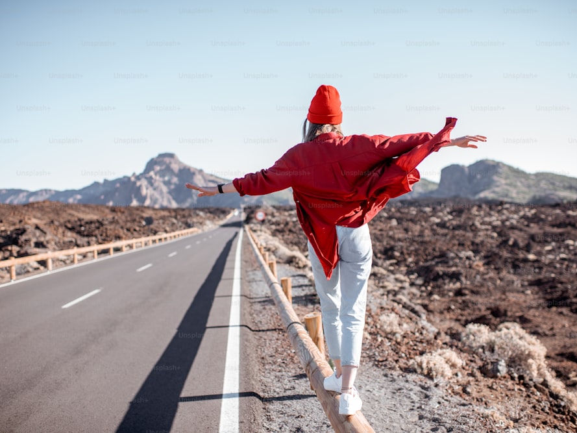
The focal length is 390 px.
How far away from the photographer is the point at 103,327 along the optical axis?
6.53 meters

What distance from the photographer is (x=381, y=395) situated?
13.2ft

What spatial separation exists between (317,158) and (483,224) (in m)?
31.9

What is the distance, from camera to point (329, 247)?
2466mm

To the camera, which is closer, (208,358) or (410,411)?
(410,411)

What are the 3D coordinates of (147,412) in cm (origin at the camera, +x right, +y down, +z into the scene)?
(-131, 183, 368)

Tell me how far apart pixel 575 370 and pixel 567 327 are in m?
3.48

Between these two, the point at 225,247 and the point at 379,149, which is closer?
the point at 379,149

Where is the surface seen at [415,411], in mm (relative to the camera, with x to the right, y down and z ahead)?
(1178, 1815, 3636)

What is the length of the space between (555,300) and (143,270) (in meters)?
13.6

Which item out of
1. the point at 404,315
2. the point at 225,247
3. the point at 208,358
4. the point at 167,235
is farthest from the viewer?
the point at 167,235

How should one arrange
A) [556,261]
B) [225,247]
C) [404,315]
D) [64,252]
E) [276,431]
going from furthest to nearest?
[225,247] → [556,261] → [64,252] → [404,315] → [276,431]

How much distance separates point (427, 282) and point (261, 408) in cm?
1313

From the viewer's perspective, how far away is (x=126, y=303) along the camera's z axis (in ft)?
27.7

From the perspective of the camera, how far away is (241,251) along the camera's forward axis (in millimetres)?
21285

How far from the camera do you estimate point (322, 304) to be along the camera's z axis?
104 inches

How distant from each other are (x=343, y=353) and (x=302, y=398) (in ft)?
5.92

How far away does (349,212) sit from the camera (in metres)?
2.48

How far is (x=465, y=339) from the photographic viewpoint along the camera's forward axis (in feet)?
24.2

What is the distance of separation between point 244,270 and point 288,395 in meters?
9.96

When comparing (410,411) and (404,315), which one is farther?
(404,315)

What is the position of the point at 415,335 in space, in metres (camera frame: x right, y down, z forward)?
(2.13, 1.99, 6.58)

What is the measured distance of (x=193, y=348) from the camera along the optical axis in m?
5.55
